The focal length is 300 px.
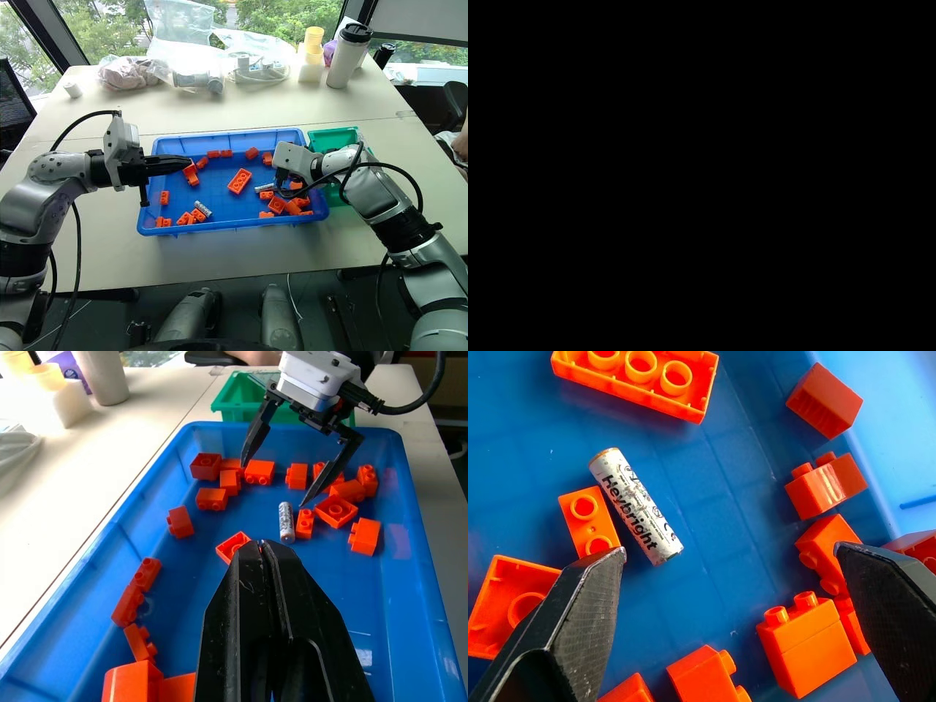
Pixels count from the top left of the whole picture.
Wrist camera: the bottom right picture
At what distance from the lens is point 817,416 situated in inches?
5.67

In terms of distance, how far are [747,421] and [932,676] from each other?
116 millimetres

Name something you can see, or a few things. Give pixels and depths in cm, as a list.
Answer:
- orange brick (588, 520): 10.5 cm

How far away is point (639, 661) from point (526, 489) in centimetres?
7.6

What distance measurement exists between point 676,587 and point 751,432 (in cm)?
7.9

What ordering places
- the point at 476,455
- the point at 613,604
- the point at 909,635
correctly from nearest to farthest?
the point at 909,635 < the point at 613,604 < the point at 476,455

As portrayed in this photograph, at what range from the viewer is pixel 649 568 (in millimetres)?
119

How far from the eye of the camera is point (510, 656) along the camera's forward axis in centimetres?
5.3

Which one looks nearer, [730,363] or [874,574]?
[874,574]

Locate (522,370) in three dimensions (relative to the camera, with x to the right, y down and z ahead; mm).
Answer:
(-70, -61, 116)

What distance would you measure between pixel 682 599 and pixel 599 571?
49 mm

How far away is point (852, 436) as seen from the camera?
5.95 inches

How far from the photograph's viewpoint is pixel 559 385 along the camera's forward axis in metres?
0.119

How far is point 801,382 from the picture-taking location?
146 millimetres

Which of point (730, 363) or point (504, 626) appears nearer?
point (504, 626)

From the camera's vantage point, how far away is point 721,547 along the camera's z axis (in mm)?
129

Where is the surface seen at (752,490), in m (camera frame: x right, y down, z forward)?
(0.023, -0.016, 0.137)

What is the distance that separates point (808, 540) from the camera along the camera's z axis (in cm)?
12.9
